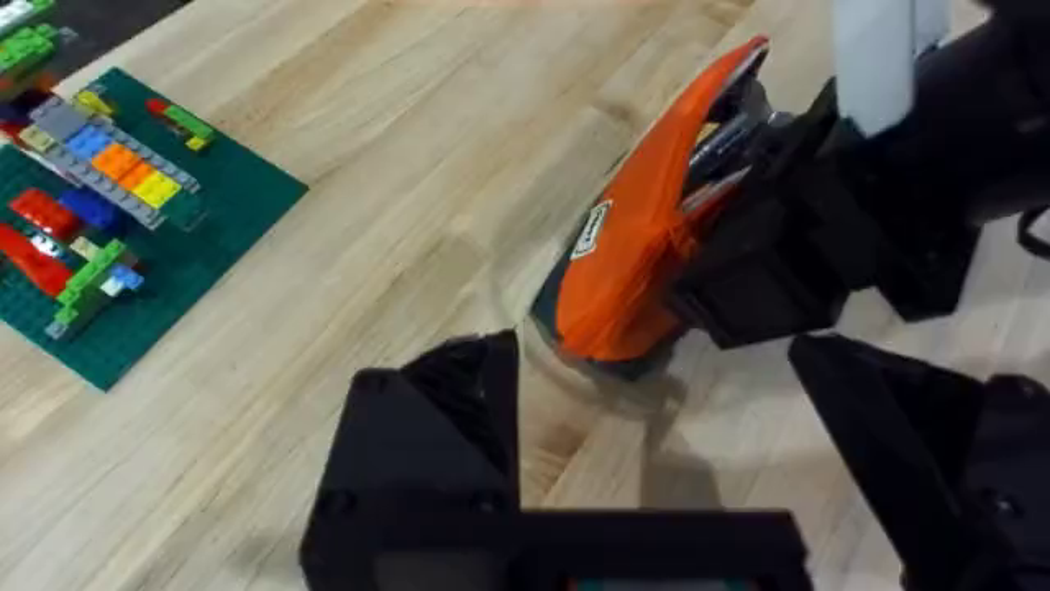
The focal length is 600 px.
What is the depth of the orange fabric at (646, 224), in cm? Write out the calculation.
True size ≈ 16.2 cm
Edges: (599, 361), (696, 80)
Apparent size = √((696 − 599)² + (361 − 80)²) = 297 px
Depth = focal length × true size / apparent size = 600 × 16.2 / 297 = 32.7 cm
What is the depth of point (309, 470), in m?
0.311
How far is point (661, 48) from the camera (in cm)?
47.6
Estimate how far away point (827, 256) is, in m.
0.198
